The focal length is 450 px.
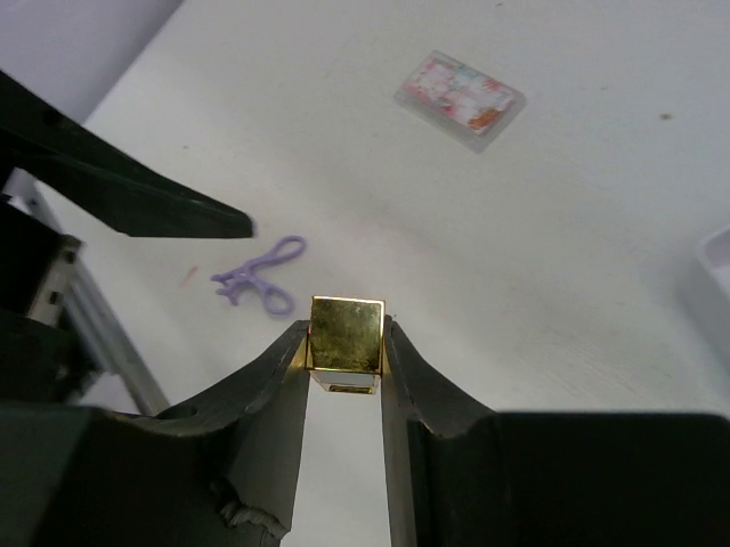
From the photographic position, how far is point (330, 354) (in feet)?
0.45

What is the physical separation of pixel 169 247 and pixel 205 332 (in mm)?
133

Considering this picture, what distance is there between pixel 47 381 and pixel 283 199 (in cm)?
33.5

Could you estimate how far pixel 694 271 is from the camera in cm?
30.6

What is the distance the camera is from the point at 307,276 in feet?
1.44

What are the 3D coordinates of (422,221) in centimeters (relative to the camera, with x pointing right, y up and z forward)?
(5.2, 5.3, 40.8)

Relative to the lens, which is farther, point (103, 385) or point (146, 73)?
point (146, 73)

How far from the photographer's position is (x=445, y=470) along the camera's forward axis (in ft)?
0.15

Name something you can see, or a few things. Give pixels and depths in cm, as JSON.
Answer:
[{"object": "gold lipstick tube", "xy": [347, 333], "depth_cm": 13.9}]

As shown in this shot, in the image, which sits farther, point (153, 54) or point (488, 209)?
point (153, 54)

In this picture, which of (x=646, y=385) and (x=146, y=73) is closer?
(x=646, y=385)

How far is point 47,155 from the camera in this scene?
0.518ft

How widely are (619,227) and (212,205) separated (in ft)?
0.98

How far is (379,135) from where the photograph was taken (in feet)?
1.51

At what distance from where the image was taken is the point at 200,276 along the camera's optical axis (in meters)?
0.50

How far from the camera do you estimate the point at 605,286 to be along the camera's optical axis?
0.33 metres

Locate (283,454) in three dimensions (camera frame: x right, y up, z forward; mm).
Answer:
(-17, -37, 94)

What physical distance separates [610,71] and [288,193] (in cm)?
32.5
